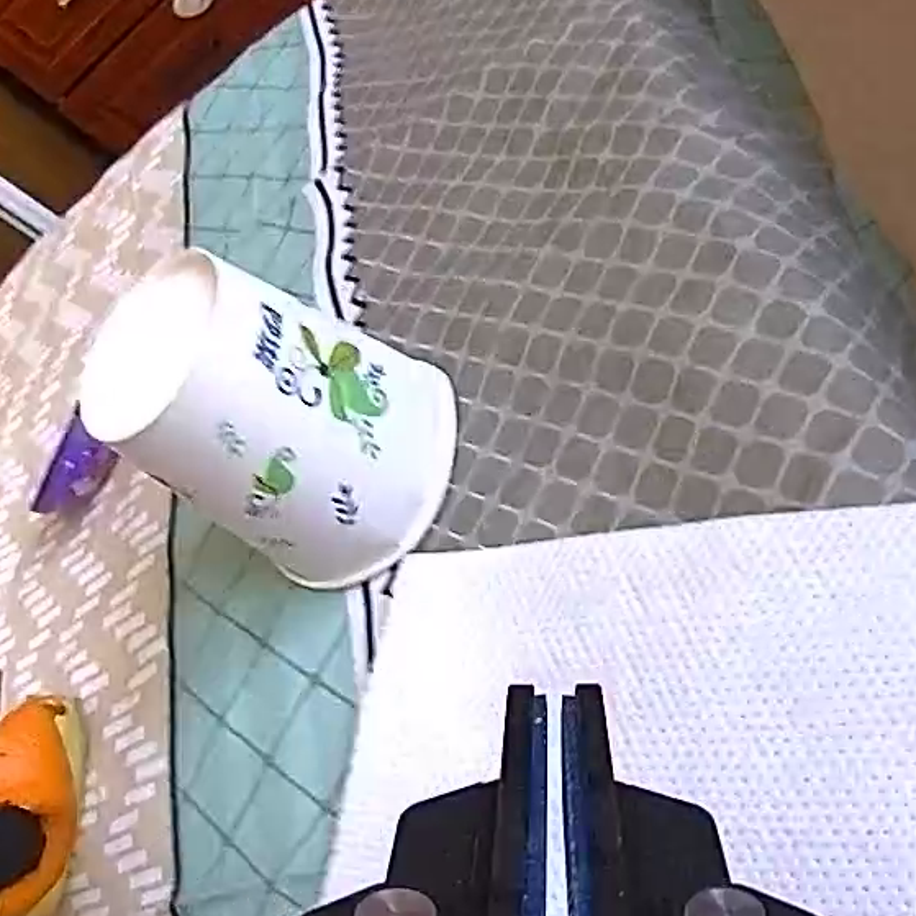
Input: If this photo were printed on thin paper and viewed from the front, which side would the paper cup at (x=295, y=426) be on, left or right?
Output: left
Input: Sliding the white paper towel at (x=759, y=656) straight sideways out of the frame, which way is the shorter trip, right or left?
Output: right
